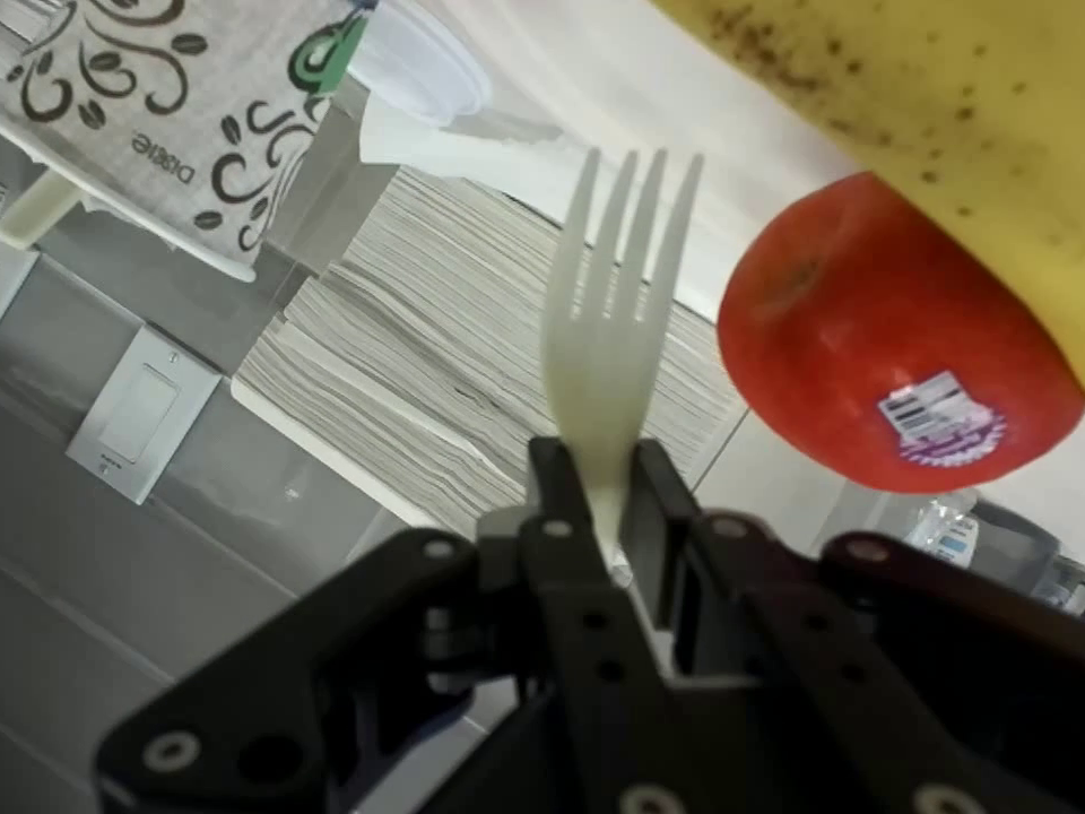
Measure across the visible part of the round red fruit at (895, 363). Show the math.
True size ≈ 7.5 cm
Edges: (754, 242), (1017, 468)
Apparent size = sqrt((1017 - 754)^2 + (468 - 242)^2) = 347 px
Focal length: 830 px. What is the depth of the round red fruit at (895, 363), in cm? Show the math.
Depth = focal length * true size / apparent size = 830 * 7.5 / 347 = 17.9 cm
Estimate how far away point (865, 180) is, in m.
0.184
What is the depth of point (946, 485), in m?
0.184
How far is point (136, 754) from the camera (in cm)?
8.1
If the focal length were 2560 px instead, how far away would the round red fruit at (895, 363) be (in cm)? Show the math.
Depth = focal length * true size / apparent size = 2560 * 7.5 / 347 = 55.3 cm
